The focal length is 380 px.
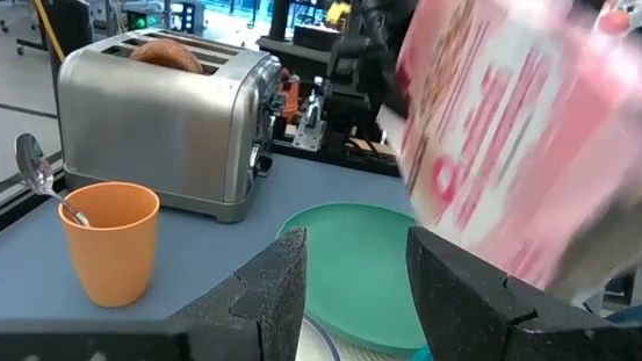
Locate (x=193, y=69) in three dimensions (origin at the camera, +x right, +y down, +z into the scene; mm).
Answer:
(-157, -137, 463)

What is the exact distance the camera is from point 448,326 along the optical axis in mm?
79

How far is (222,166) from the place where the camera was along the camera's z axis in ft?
1.57

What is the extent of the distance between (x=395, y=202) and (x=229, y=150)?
32.8cm

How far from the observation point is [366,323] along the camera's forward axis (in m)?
0.39

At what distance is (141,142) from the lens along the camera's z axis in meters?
0.47

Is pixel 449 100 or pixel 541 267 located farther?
pixel 449 100

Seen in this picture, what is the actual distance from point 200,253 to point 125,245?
0.14m

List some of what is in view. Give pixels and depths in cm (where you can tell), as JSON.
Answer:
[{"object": "spoon", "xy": [30, 163], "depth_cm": 29.6}, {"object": "ring bread", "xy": [165, 51]}]

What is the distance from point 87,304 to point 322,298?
23.2cm

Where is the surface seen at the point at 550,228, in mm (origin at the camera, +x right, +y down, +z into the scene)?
(112, 23, 181)

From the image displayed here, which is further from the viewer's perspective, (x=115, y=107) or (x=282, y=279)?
(x=115, y=107)

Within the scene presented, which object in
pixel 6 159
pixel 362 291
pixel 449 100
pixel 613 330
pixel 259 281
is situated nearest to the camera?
pixel 613 330

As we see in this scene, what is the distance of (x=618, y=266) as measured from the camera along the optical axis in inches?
6.65

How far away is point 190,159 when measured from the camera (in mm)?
477

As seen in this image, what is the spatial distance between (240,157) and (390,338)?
27.8cm

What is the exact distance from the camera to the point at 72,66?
445 mm

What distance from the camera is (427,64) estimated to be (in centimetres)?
33.9
